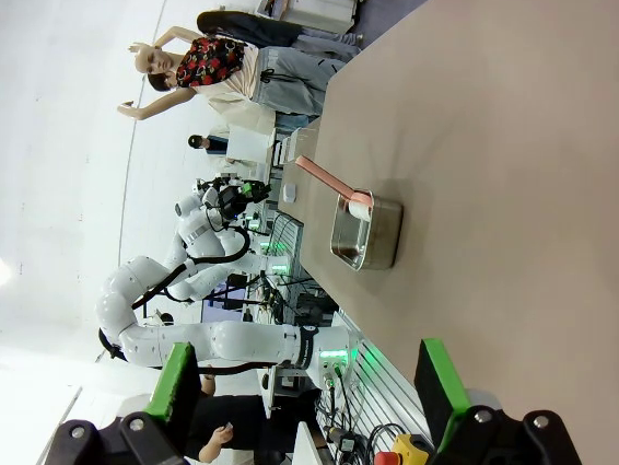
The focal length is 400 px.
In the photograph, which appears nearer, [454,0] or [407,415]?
[454,0]

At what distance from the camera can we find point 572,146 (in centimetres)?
28.8

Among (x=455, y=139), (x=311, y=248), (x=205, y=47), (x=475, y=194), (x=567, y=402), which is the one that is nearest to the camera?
(x=567, y=402)

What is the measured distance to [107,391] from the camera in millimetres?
3383

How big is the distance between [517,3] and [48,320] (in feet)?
17.47

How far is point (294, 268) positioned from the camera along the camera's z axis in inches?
84.80

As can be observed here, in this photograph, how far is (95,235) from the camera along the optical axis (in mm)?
4204

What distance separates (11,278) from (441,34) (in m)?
5.28

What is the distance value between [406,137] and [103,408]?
3.68 metres

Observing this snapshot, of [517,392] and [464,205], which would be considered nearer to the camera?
[517,392]

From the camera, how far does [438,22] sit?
54.6cm

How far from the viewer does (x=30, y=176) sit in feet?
12.76

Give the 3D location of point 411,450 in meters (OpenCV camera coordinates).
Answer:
(0.183, 0.389, 0.622)

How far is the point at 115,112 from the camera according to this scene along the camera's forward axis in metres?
4.05

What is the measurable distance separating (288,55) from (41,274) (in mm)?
4144

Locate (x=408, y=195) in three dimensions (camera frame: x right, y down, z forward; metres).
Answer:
(0.151, -0.057, 0.592)

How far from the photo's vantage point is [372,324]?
651 millimetres

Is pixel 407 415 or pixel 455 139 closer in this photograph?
pixel 455 139

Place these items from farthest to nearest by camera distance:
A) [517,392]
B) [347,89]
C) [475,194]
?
[347,89] → [475,194] → [517,392]

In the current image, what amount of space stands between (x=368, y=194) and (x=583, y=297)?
15.45 inches

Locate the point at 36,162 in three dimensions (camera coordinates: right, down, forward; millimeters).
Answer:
(-3232, -856, 3887)

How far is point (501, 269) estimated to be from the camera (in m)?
0.37

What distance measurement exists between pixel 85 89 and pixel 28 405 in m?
3.45
